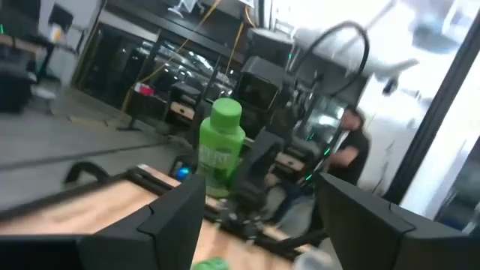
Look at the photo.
**How far forward is the green Pert bottle @ (x=222, y=133), measured from the fingertips along where the gripper points? A rough figure will do.**
8 centimeters

**For alignment with the green Pert bottle @ (x=222, y=133), would you move the gripper left or right?**
Left

